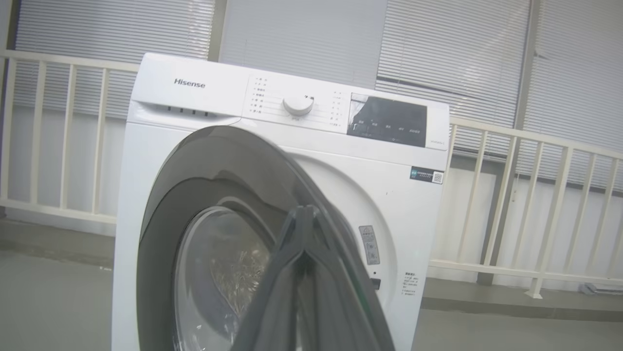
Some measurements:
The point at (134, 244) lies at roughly 43 centimetres from the camera.
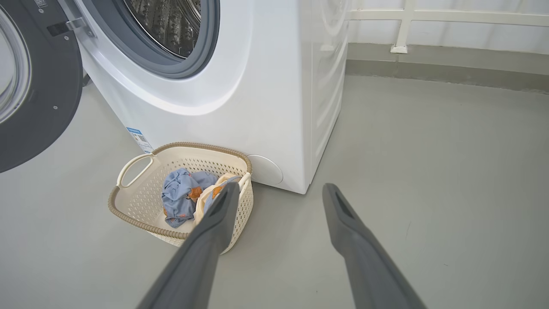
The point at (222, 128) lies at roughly 47 centimetres from the camera.
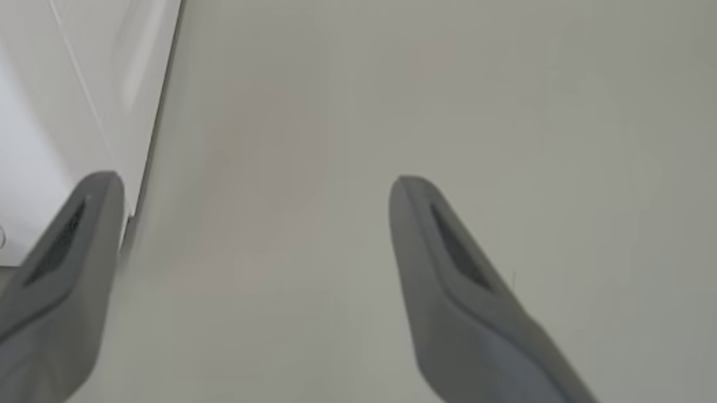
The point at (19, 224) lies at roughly 35 centimetres from the camera.
